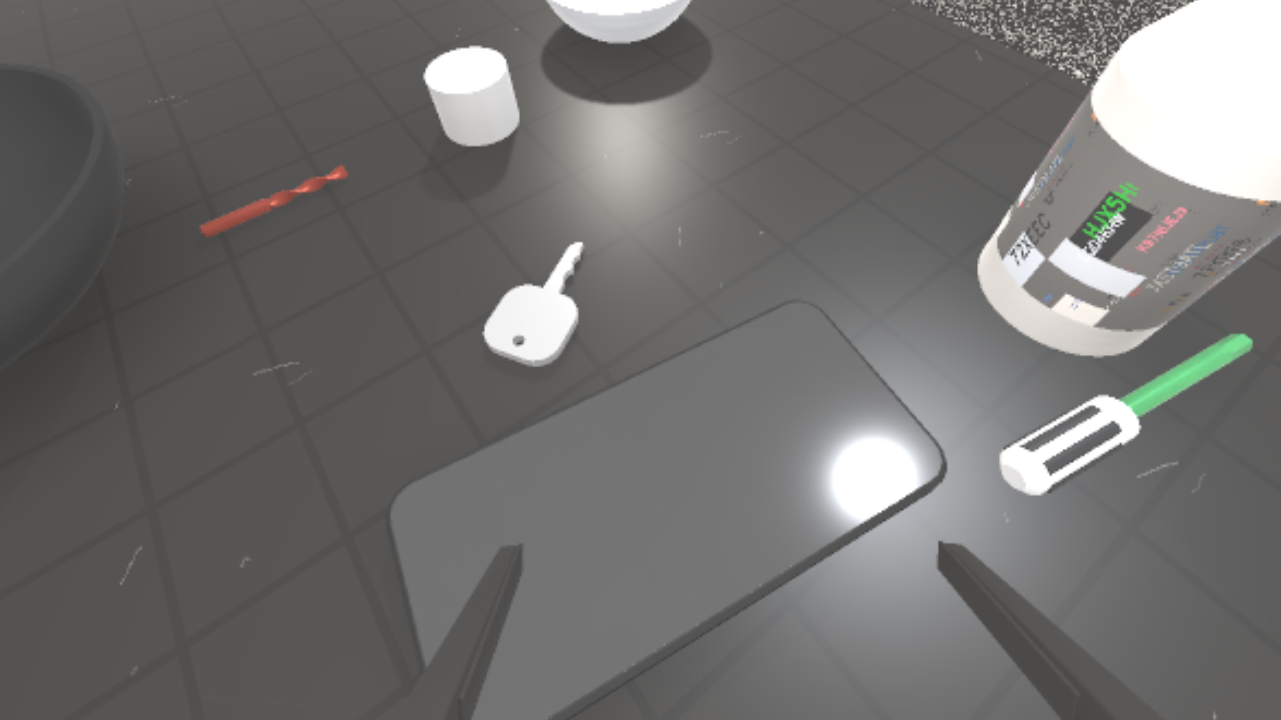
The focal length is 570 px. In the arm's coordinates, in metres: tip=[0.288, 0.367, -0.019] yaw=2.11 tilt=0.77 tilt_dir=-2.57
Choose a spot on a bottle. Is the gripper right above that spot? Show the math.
Bottle: pixel (1186, 151)
Spot straight below the gripper: (722, 576)
Error right in the image ≈ 0.104 m
Error up in the image ≈ 0.074 m
Image right, in the arm's axes = (cos(yaw), sin(yaw)) = (cos(2.11), sin(2.11)) = (-0.513, 0.858)
Image up, in the arm's axes = (-sin(yaw), cos(yaw)) = (-0.858, -0.513)
Move = error right × image right + error up × image up = 0.104 × (-0.513, 0.858) + 0.074 × (-0.858, -0.513) = (-0.117, 0.051) m
Target = tip + move = (0.288, 0.367) + (-0.117, 0.051) = (0.171, 0.418) m
Distance to move = √((-0.117)² + 0.051²) = 0.128 m
Lined up (within 0.02 m)? 0.128 ≥ 0.02, so no
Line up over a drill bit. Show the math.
Drill bit: pixel (267, 204)
Spot straight below the gripper: (722, 576)
Error right in the image ≈ -0.169 m
Error up in the image ≈ 0.138 m
Image right, in the arm's axes = (cos(yaw), sin(yaw)) = (cos(2.11), sin(2.11)) = (-0.513, 0.858)
Image up, in the arm's axes = (-sin(yaw), cos(yaw)) = (-0.858, -0.513)
Move = error right × image right + error up × image up = -0.169 × (-0.513, 0.858) + 0.138 × (-0.858, -0.513) = (-0.032, -0.216) m
Target = tip + move = (0.288, 0.367) + (-0.032, -0.216) = (0.256, 0.151) m
Distance to move = √((-0.032)² + (-0.216)²) = 0.218 m
Lined up before the move (within 0.02 m)? 0.218 ≥ 0.02, so no
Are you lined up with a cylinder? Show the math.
Cylinder: pixel (474, 97)
Spot straight below the gripper: (722, 576)
Error right in the image ≈ -0.088 m
Error up in the image ≈ 0.176 m
Image right, in the arm's axes = (cos(yaw), sin(yaw)) = (cos(2.11), sin(2.11)) = (-0.513, 0.858)
Image up, in the arm's axes = (-sin(yaw), cos(yaw)) = (-0.858, -0.513)
Move = error right × image right + error up × image up = -0.088 × (-0.513, 0.858) + 0.176 × (-0.858, -0.513) = (-0.106, -0.166) m
Target = tip + move = (0.288, 0.367) + (-0.106, -0.166) = (0.182, 0.201) m
Distance to move = √((-0.106)² + (-0.166)²) = 0.197 m
Lined up (within 0.02 m)? 0.197 ≥ 0.02, so no
